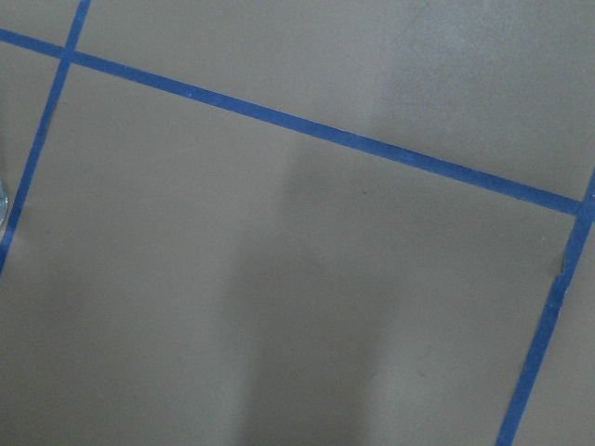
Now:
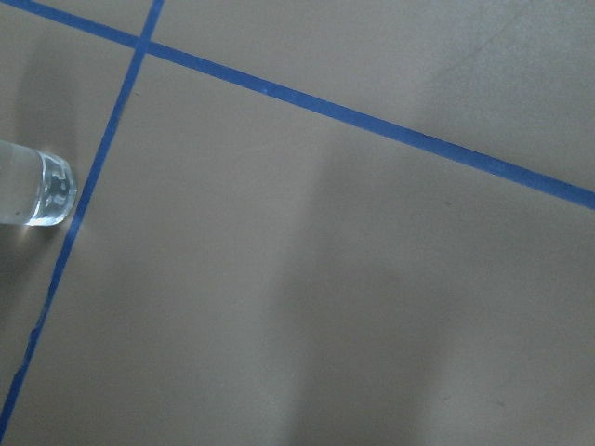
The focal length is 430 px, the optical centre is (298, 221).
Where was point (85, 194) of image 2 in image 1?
[16, 205]
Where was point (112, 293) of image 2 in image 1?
[50, 301]
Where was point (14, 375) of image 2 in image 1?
out of view
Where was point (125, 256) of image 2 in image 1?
[61, 264]
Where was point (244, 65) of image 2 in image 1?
[169, 71]
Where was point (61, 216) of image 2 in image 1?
out of view
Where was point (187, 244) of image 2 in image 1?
[122, 248]
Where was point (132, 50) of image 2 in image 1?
[57, 60]
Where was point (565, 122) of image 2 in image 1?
[463, 113]
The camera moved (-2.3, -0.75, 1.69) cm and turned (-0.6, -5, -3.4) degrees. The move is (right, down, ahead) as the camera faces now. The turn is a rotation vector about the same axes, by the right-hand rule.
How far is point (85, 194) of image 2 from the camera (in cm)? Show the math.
In image 1: (16, 205)
Lens distortion: small
Corrected for the turn = (16, 205) rotated by (0.6, 5, 3.4) degrees = (68, 187)
Shift in x = 68 - 85 = -17 px
Pixels from centre = 68 - 298 = -230 px
Depth = (focal length * move right - pixels from centre * move ahead) / shift = (430 * (-2.3) - (-230) * 1.69) / (-17) = (-989 - (-388.7)) / (-17) = -600.3 / (-17) = 35.3 cm
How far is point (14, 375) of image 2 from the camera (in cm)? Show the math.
In image 1: out of view, so can't triangulate
Depth by eye: about 36.4 cm
